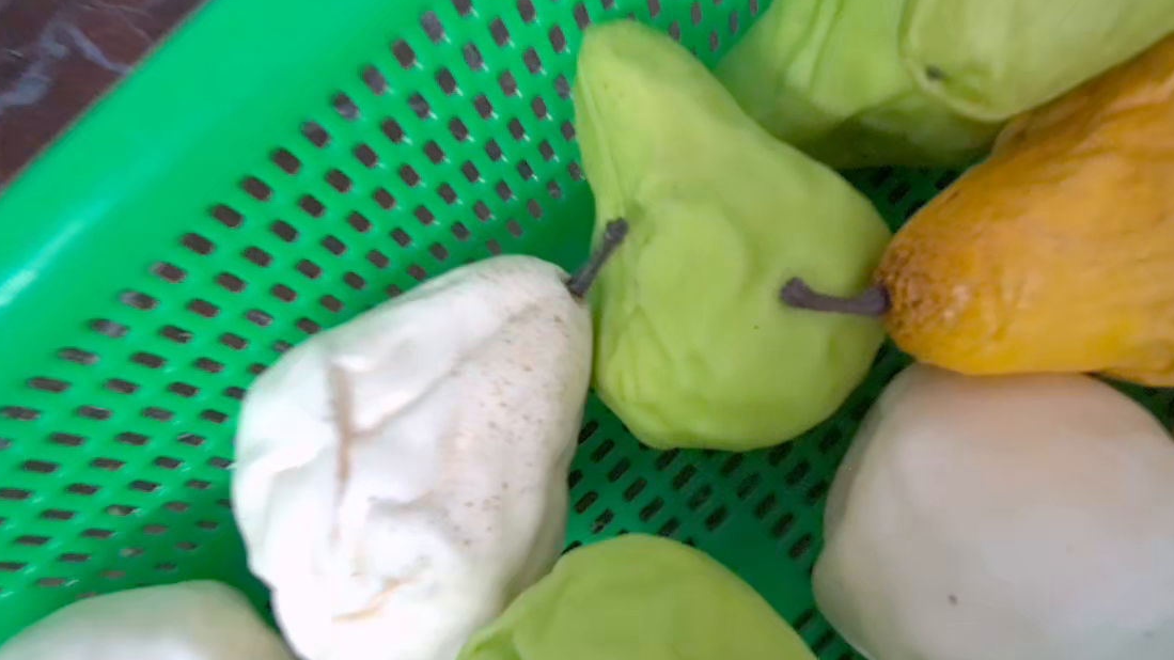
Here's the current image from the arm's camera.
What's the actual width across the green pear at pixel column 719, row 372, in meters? 0.052 meters.
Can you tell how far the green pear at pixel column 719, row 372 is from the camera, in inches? 5.4 inches.
